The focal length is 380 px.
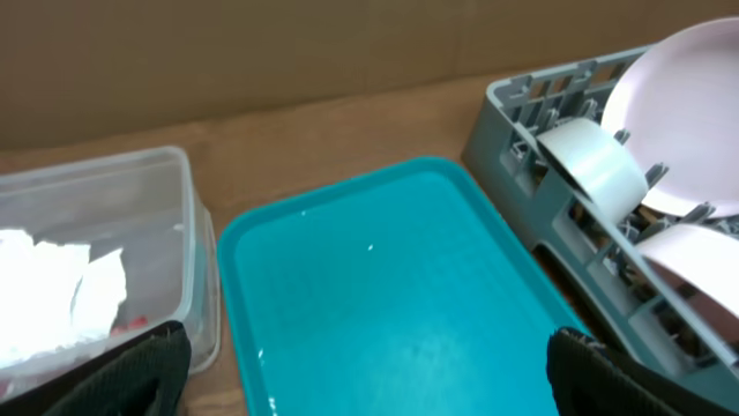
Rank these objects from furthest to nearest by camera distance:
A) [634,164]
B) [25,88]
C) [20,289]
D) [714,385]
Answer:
[25,88], [20,289], [634,164], [714,385]

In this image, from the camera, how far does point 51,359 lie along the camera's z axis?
0.248m

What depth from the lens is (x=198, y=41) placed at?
45.7 centimetres

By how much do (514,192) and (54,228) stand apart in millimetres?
496

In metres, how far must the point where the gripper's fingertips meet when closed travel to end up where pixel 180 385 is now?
0.047

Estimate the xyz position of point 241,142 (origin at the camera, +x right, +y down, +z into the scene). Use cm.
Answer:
(-17.7, -9.2, 51.5)

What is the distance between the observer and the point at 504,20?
1.769ft

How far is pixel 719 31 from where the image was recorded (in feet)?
1.148

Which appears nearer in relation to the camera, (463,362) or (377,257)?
(463,362)

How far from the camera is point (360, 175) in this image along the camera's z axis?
1.586 feet

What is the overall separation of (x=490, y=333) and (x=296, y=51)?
41.6 centimetres

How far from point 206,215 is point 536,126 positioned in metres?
0.437

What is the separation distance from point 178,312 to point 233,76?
0.352 m

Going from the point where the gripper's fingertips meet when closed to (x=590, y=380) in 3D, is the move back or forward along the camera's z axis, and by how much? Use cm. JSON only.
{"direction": "back", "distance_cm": 1.7}

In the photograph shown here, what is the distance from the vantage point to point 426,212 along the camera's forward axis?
44.3cm

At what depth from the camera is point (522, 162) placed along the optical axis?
395mm

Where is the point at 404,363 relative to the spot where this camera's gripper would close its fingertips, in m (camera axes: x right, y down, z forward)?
(0.032, 0.107, 0.247)

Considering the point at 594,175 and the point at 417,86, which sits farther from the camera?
the point at 417,86

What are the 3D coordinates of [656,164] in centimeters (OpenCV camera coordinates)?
(28.6, -4.5, 37.2)

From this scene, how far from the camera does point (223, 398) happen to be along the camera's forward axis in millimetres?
328

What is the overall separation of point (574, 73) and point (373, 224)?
1.017 ft

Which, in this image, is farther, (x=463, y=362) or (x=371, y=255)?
(x=371, y=255)

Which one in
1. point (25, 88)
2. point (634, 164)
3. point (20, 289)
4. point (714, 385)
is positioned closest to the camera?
point (714, 385)

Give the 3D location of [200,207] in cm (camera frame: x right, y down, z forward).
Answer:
(-17.2, -0.2, 37.9)

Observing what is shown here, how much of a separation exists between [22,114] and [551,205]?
0.646 meters

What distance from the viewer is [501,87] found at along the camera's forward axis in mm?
429

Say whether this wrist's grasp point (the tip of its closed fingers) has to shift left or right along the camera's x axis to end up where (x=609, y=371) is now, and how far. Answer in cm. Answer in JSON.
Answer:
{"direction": "right", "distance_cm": 4.7}
